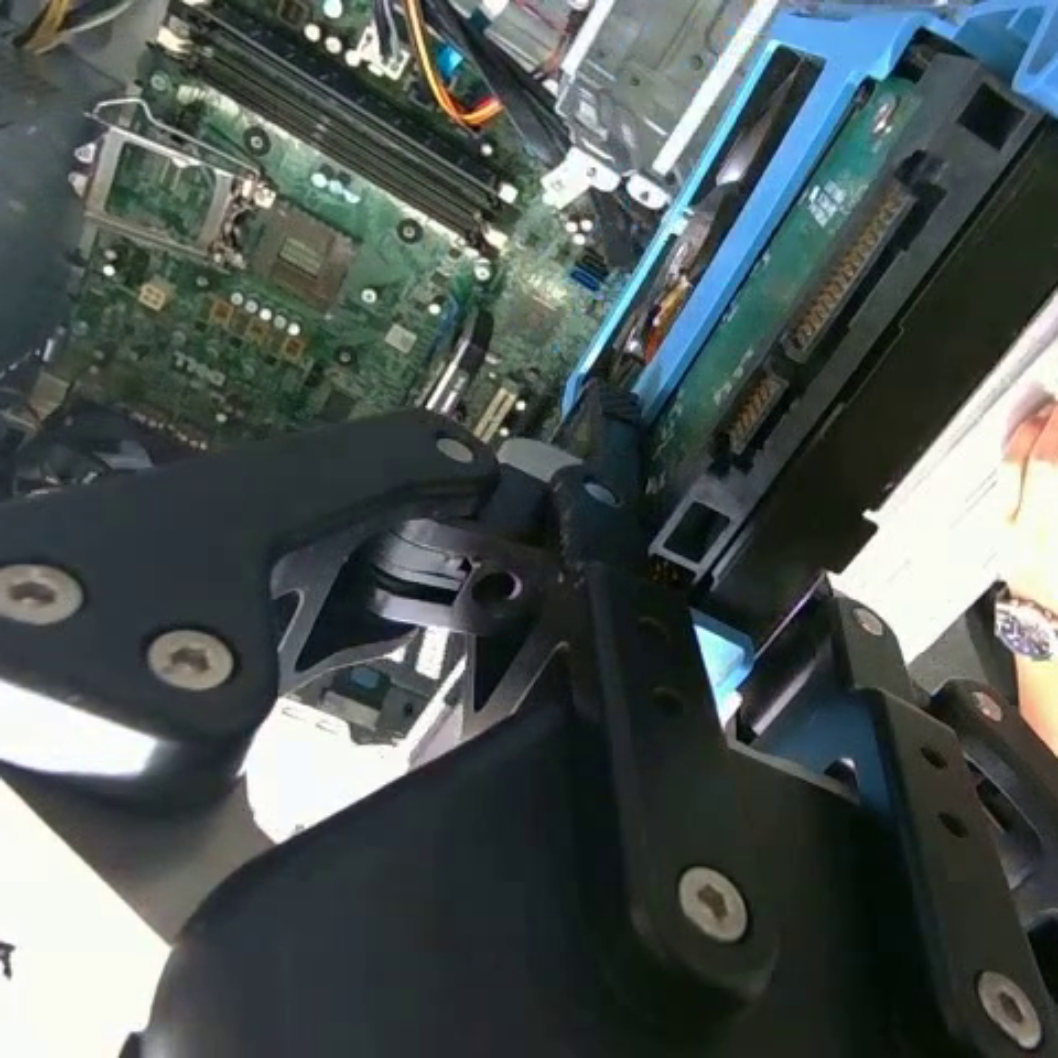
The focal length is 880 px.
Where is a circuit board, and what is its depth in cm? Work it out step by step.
Pixel: (814, 230)
Endpoints: (662, 496), (915, 98)
Size in pixels = √((915 - 662)² + (496 - 98)²) = 472 px
Physical size ≈ 6.1 cm
Depth = focal length · physical size / size in pixels = 880 · 6.1 / 472 = 11.4 cm
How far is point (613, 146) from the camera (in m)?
0.268
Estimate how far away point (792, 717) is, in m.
0.118
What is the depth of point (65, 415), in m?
0.391
